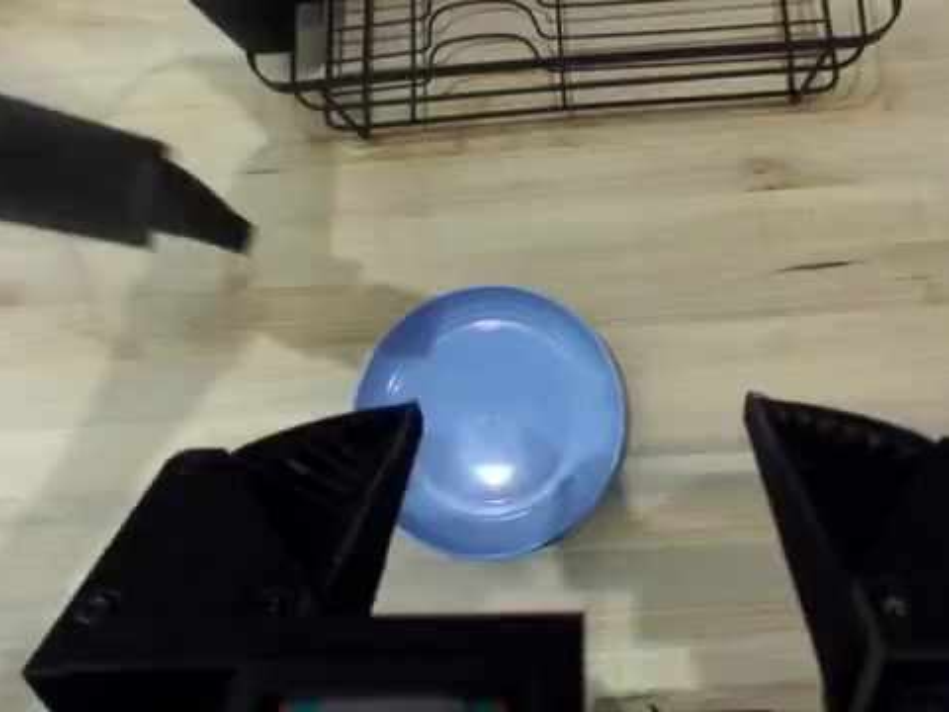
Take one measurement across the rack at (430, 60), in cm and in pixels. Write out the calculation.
True span ≈ 44.4 cm
Edges: (252, 69), (845, 69)
Apparent span = 845 - 252 = 593 px
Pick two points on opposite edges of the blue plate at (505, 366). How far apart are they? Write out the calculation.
True span ≈ 17.6 cm
Edges: (449, 293), (546, 542)
Apparent span = sqrt((546 - 449)^2 + (542 - 293)^2) = 267 px
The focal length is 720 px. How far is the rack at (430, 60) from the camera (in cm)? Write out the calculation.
Distance from the camera = focal length * true span / apparent span = 720 * 44.4 / 593 = 53.9 cm
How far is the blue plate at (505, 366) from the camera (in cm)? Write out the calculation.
Distance from the camera = focal length * true span / apparent span = 720 * 17.6 / 267 = 47.5 cm
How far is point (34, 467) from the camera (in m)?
0.50
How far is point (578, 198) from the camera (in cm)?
52.0
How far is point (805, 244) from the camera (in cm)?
50.4
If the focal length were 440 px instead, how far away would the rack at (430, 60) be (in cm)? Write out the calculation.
Distance from the camera = focal length * true span / apparent span = 440 * 44.4 / 593 = 32.9 cm
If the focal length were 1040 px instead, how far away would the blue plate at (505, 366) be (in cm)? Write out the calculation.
Distance from the camera = focal length * true span / apparent span = 1040 * 17.6 / 267 = 68.6 cm
